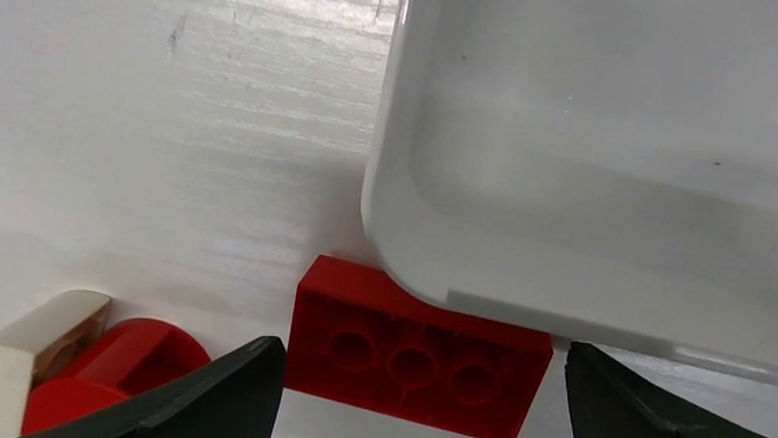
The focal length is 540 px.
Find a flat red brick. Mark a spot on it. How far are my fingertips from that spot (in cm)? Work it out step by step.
Where the fingertips would meet: at (418, 352), depth: about 14.9 cm
Flat red brick: at (413, 369), depth: about 13.9 cm
Forward = object depth - fingertip depth = 13.9 - 14.9 = -1.0 cm
Right of the fingertips: about -0.1 cm
Down from the fingertips: about 0.3 cm
Straight-line distance = sqrt(forward^2 + right^2 + down^2) = sqrt((-1.0)^2 + (-0.1)^2 + 0.3^2) = 1.0 cm
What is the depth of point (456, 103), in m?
0.126
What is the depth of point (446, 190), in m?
0.136
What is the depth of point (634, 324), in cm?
11.2
